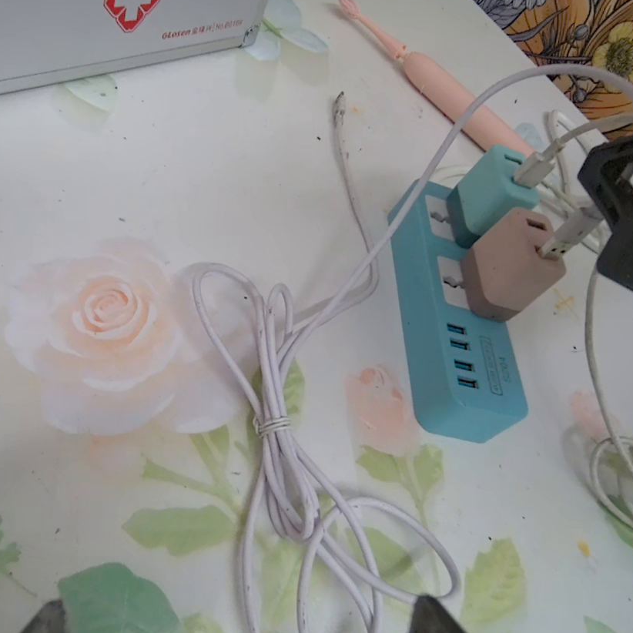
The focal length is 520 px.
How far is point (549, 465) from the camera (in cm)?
30.5
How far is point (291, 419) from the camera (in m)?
0.265
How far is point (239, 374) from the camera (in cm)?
26.1
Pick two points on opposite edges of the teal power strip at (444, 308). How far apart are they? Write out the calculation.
Actual span ≈ 14.6 cm
Edges: (416, 203), (480, 441)
Apparent span = √((480 - 416)² + (441 - 203)²) = 246 px
